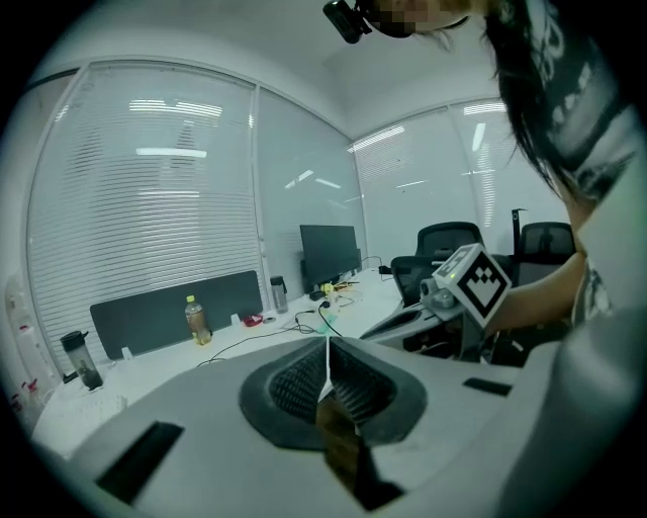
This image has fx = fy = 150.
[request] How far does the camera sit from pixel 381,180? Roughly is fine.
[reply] 152 centimetres.
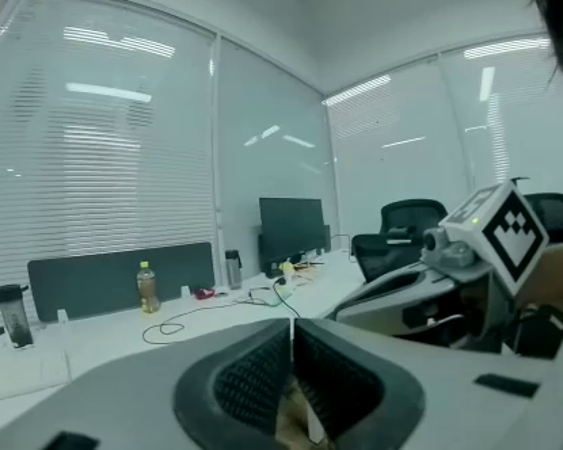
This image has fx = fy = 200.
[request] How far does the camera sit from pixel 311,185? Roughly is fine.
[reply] 169 centimetres.
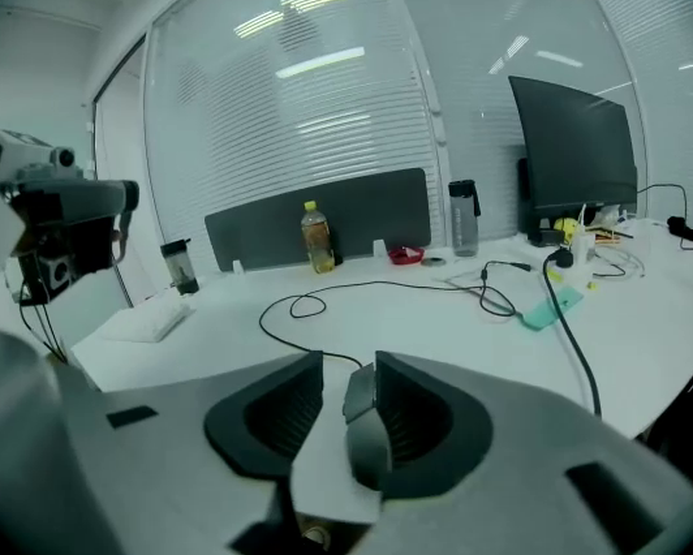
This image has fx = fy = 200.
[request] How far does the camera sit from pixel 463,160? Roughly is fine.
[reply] 48 centimetres.
